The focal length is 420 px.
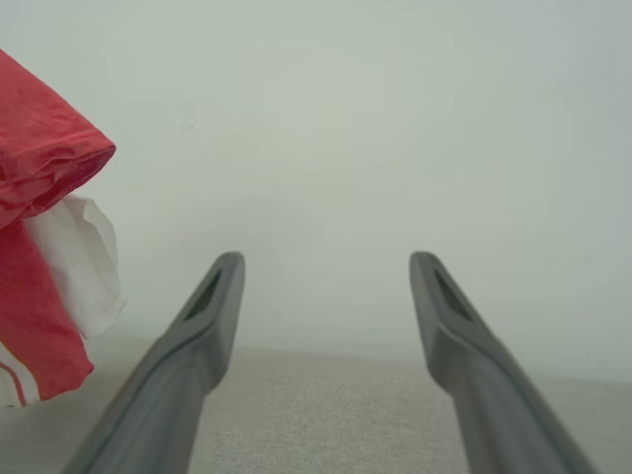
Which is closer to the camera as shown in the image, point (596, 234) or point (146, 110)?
point (596, 234)

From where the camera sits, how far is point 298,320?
0.655 m

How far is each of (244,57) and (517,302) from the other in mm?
503

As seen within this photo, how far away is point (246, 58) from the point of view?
0.568 metres

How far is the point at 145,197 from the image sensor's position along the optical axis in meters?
0.668

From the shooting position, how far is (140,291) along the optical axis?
72.3cm

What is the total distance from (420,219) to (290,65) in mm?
271

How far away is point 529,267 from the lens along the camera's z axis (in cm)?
54.3

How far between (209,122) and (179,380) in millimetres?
579

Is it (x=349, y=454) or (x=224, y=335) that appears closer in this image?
(x=224, y=335)

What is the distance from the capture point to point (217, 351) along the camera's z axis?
8.7 centimetres

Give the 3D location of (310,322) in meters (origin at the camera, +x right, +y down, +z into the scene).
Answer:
(-0.008, 0.133, 0.650)

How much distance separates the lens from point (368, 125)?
548 millimetres

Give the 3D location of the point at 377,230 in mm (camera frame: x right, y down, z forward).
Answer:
(86, -10, 583)

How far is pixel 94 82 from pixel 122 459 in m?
0.709

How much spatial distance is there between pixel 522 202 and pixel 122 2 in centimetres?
61.9

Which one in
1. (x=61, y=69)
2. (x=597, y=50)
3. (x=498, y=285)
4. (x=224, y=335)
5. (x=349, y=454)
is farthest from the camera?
(x=61, y=69)

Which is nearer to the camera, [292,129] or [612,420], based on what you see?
[612,420]

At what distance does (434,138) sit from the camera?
532 millimetres

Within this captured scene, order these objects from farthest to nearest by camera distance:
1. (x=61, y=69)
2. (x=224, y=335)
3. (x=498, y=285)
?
(x=61, y=69) → (x=498, y=285) → (x=224, y=335)

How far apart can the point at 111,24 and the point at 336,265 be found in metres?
0.485

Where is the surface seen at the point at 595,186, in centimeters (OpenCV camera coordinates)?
(34.4, -6.2, 49.7)

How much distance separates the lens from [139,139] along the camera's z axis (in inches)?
25.30
